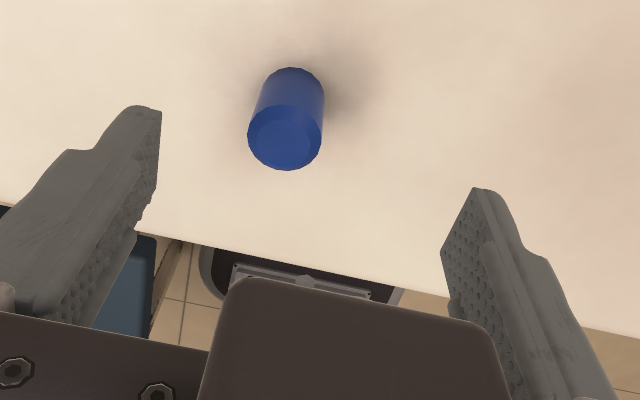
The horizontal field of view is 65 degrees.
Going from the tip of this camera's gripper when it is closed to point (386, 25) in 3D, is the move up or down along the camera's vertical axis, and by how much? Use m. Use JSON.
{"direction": "up", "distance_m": 0.065}

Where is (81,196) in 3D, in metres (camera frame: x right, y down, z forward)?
(-0.050, -0.001, 0.106)

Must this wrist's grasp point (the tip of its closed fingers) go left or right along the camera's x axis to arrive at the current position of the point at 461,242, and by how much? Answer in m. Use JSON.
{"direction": "right", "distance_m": 0.045}

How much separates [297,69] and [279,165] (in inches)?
1.82

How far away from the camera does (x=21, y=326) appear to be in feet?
0.22

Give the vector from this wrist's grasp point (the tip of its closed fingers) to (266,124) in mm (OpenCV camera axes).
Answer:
(-17, -23, 23)

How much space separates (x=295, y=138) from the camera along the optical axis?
184 millimetres

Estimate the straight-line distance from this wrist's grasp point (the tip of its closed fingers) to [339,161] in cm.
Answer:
8.1

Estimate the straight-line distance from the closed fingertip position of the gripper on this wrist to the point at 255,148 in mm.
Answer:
39

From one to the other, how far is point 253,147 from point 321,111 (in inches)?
1.24

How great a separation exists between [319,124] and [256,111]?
0.02 meters

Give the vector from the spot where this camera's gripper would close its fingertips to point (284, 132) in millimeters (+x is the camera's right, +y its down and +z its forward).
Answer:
(-10, -20, 24)

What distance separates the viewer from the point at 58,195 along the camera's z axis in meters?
0.10

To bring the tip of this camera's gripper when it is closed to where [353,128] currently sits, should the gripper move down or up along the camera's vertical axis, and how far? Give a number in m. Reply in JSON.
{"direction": "up", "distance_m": 0.028}

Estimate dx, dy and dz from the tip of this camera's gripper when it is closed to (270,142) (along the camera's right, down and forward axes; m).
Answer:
(-0.016, -0.017, 0.027)

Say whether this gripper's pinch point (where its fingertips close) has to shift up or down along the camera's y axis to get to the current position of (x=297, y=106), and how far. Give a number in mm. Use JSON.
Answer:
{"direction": "up", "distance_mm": 30}

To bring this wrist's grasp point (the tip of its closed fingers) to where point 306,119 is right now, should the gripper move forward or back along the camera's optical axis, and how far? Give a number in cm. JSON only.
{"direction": "forward", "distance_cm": 2.4}

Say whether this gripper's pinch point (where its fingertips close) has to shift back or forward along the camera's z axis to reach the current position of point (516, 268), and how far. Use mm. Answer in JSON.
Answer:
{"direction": "back", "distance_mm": 33}

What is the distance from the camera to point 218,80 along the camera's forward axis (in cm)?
21.7

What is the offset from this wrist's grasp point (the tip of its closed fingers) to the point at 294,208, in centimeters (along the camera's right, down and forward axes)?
(-1.0, 0.8, 9.5)
